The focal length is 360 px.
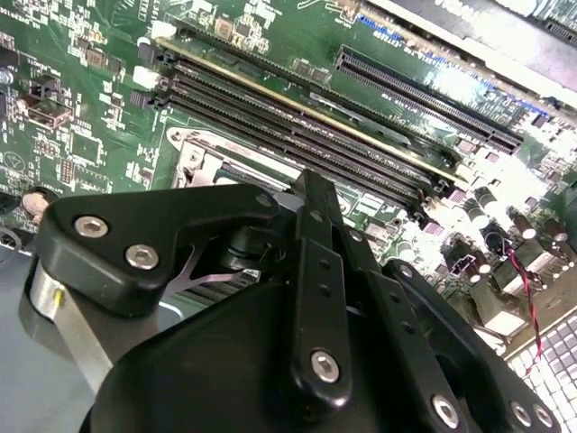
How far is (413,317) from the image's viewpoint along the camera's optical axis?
90mm

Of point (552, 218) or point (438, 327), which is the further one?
point (552, 218)

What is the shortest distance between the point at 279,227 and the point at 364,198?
0.09 m

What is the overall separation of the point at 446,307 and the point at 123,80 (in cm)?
17.1

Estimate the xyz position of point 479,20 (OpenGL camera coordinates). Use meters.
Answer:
(0.045, 0.045, -0.083)

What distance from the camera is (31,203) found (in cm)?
21.2

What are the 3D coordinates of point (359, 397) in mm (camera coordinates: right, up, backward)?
(14, -36, -70)

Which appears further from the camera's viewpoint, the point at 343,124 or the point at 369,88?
the point at 369,88

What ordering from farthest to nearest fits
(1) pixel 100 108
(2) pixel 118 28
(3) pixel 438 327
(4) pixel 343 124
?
(1) pixel 100 108 → (2) pixel 118 28 → (4) pixel 343 124 → (3) pixel 438 327

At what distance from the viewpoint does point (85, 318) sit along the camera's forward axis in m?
0.07

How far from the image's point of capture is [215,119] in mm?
173

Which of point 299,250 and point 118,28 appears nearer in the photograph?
point 299,250

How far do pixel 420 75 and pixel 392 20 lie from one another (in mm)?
78

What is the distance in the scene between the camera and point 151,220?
84mm

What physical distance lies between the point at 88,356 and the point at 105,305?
0.033ft

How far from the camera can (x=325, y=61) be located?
0.513 feet

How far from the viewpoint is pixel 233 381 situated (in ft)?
0.20

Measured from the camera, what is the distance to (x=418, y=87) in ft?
0.49

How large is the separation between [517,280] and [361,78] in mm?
139

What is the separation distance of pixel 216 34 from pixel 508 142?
13.7 cm

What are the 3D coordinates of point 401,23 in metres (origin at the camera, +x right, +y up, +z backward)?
(0.028, 0.046, -0.086)

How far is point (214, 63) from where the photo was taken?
130 mm

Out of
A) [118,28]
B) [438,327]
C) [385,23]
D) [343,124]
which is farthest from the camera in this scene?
[118,28]
